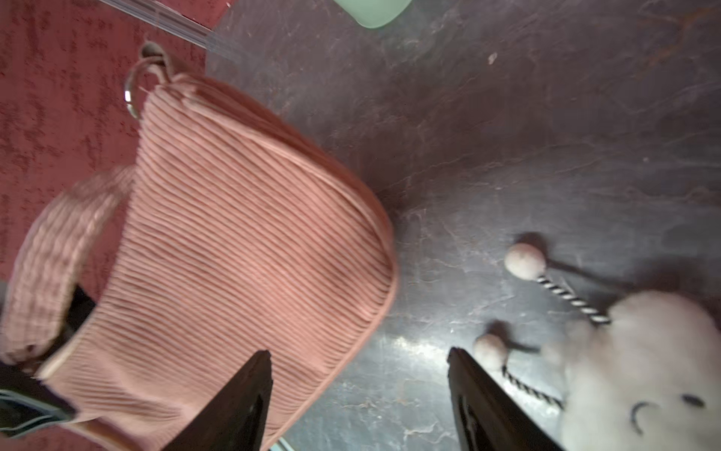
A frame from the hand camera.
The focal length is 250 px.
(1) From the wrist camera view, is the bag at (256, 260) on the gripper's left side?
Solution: Yes
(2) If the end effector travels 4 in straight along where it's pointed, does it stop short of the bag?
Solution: No
